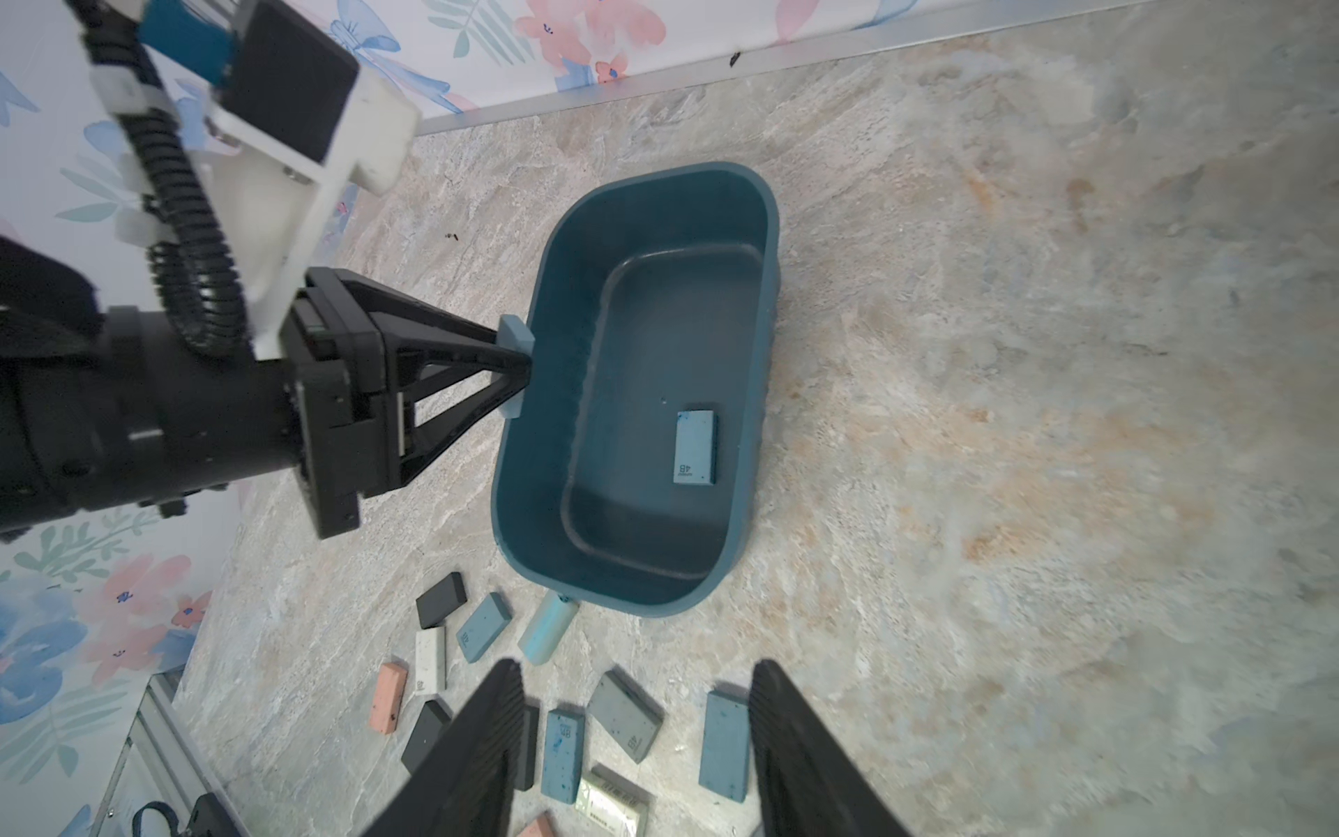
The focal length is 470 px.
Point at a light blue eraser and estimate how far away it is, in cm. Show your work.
Location: (490, 617)
Opposite edges: (462, 652), (503, 603)
Span in pixels = √((503 - 462)² + (652 - 603)²) = 64 px
Real span ≈ 4.9 cm
Distance from the camera = focal length · real span / span in pixels = 470 · 4.9 / 64 = 36.0 cm
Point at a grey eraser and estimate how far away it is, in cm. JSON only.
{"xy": [616, 707], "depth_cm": 28.8}
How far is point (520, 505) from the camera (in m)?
0.311
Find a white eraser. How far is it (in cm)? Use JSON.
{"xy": [429, 643], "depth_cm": 37.2}
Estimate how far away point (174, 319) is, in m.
0.142
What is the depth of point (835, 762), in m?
0.067
